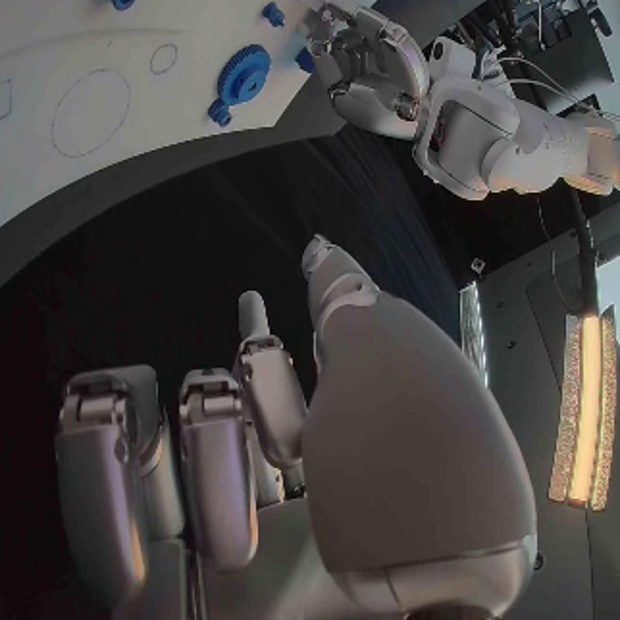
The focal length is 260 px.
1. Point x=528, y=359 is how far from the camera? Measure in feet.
About 5.0 feet
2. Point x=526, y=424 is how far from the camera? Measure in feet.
About 4.1 feet
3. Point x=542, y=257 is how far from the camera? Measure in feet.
About 6.4 feet
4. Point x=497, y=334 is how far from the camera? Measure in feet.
About 6.3 feet
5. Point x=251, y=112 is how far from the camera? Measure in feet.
About 1.1 feet
